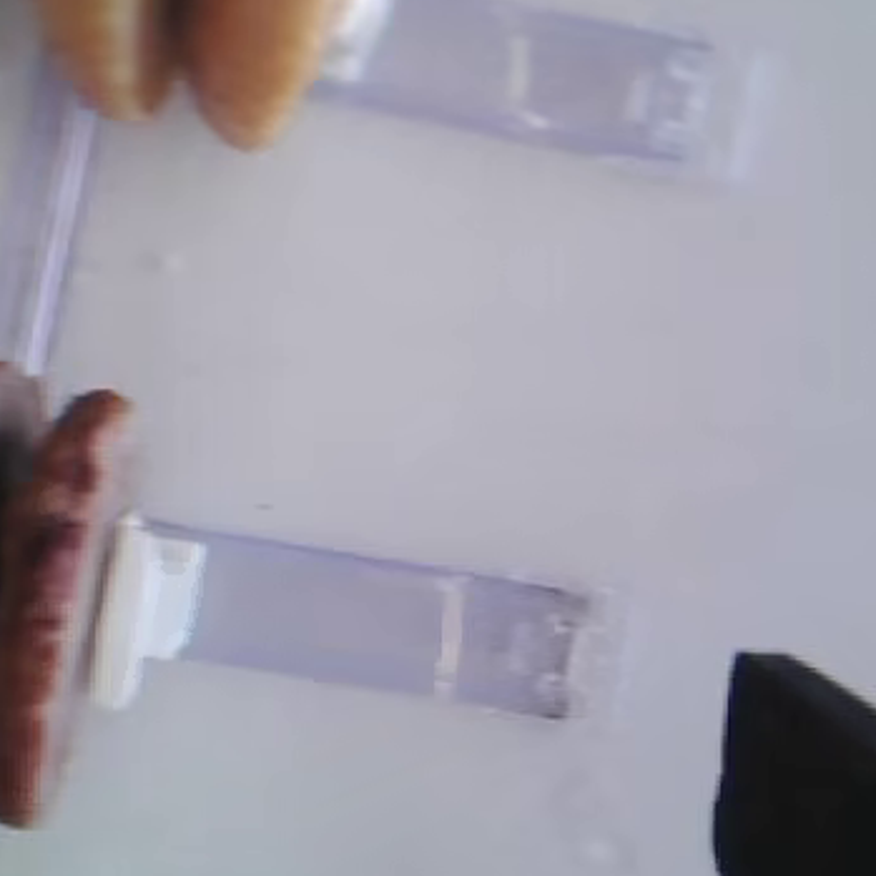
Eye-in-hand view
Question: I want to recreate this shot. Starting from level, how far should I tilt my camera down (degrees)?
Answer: about 82 degrees

